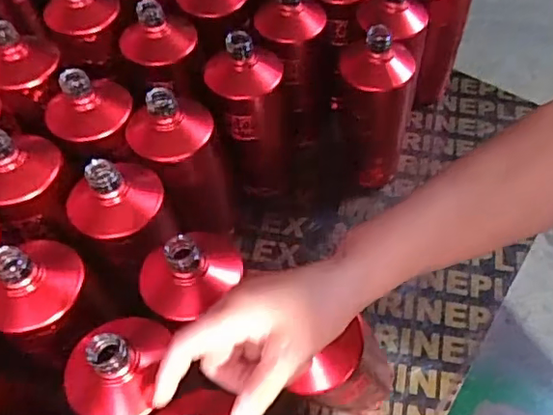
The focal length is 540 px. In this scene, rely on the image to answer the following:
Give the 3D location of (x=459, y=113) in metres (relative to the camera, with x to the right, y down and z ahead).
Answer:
(0.267, -0.136, 0.776)

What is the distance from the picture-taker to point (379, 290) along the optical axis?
0.355 m

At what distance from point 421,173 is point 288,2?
270 mm

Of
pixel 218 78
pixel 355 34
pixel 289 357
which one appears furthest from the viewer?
pixel 355 34

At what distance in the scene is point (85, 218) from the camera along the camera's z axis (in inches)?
19.14

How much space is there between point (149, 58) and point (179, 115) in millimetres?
107

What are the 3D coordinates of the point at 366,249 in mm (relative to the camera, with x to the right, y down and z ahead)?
(60, 28, 355)

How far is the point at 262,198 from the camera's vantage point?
700 mm

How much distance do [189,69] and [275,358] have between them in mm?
384

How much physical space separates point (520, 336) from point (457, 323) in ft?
3.015

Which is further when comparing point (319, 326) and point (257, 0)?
point (257, 0)

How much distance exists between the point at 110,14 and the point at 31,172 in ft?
0.760

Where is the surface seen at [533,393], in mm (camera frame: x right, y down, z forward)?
(653, 472, 1283)

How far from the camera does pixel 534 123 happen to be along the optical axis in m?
0.368

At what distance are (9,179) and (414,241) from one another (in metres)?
0.362

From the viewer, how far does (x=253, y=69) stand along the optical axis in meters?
0.570

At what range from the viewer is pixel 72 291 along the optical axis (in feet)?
1.507

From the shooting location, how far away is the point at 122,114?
0.566 m

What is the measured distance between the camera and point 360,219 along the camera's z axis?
2.276ft

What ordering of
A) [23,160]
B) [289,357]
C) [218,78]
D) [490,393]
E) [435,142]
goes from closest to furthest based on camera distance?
[289,357]
[23,160]
[218,78]
[435,142]
[490,393]

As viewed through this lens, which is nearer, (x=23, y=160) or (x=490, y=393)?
(x=23, y=160)

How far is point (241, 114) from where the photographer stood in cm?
58.1

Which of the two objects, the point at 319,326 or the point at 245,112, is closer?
the point at 319,326
